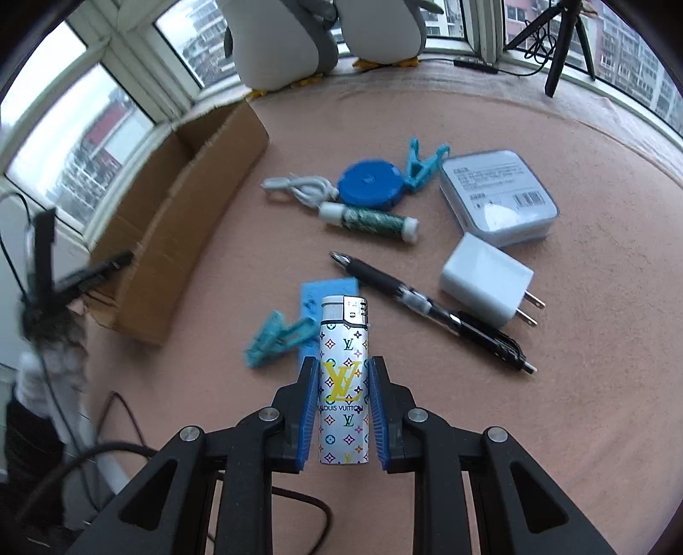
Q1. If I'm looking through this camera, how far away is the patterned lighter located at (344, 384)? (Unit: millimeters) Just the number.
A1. 107

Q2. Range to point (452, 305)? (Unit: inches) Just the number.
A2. 5.8

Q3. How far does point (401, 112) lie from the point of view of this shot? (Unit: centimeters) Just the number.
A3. 22.4

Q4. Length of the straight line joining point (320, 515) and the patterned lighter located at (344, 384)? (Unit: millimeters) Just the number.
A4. 102

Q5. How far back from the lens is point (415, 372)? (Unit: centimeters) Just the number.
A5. 14.1

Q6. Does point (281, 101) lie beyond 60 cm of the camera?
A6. no

